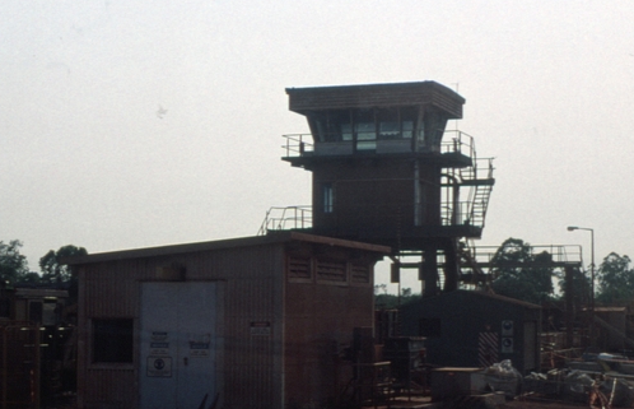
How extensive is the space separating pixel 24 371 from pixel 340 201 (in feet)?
91.8

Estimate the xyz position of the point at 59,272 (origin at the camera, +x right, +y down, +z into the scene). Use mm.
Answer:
(-17853, 4660, 69513)

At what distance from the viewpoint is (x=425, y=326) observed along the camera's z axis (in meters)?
40.9

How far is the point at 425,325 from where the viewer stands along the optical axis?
134 feet

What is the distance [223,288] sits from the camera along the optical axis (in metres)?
22.0

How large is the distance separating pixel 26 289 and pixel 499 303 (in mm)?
19810

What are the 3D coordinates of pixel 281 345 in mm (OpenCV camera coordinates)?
(-734, 2970, 21288)

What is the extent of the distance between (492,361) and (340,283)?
1649 cm

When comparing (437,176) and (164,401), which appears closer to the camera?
(164,401)

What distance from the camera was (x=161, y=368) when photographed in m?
22.0

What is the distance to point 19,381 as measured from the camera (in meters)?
22.1

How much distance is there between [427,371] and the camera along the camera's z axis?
26.7m

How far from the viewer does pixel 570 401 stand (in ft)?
96.8

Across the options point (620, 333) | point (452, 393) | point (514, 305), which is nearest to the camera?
point (452, 393)

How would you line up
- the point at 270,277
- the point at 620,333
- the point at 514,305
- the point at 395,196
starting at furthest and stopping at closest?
the point at 620,333, the point at 395,196, the point at 514,305, the point at 270,277

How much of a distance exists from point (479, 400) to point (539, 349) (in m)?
17.4

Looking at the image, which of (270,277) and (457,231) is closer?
(270,277)

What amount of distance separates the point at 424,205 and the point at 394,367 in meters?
23.2

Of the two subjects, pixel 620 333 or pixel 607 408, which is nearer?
pixel 607 408

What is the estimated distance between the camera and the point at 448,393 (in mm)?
25909

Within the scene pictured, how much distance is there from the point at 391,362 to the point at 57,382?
345 inches

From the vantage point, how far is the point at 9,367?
2183 cm

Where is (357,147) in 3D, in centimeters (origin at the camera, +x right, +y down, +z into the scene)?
(187, -268, 4826)
